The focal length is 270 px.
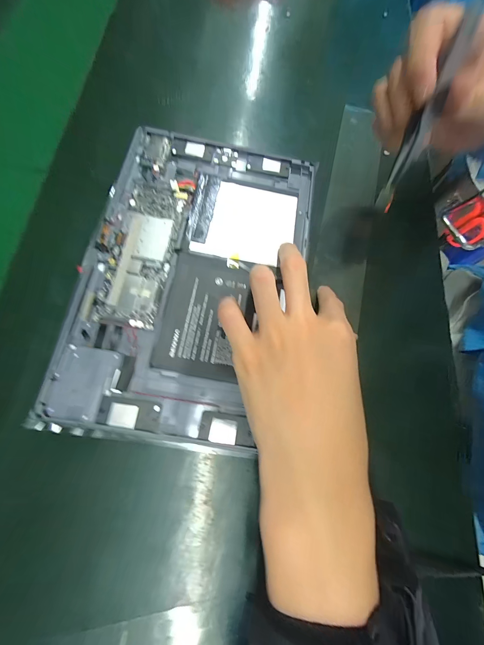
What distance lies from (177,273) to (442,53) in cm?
21.4

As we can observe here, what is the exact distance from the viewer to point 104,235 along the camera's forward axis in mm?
215

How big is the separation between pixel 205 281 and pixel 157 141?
14.7 cm

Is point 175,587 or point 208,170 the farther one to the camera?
point 208,170

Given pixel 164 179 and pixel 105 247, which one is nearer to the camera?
pixel 105 247

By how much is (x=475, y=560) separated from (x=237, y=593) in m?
0.174

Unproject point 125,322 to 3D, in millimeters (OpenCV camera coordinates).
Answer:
(-85, 0, 199)

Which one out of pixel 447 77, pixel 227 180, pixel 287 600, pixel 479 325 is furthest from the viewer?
pixel 479 325

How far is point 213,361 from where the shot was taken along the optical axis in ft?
0.645

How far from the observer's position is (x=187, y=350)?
0.197m

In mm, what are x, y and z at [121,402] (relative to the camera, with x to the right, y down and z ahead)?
(-81, 53, 183)

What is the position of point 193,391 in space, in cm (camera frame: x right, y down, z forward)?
(-3.4, 4.8, 19.1)

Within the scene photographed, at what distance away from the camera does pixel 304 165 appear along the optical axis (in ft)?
0.835

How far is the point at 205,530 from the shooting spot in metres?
0.188

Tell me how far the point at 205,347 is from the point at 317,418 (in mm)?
93

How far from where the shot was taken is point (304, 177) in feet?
0.841

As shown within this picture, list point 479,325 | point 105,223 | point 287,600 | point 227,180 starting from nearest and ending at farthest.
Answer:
point 287,600
point 105,223
point 227,180
point 479,325

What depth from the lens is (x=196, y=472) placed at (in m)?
0.198

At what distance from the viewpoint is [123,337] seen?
0.646 feet

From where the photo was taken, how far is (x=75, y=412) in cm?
17.7

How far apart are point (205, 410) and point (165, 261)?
0.119m

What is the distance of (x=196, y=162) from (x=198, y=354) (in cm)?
17.7

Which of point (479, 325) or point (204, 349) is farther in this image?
point (479, 325)
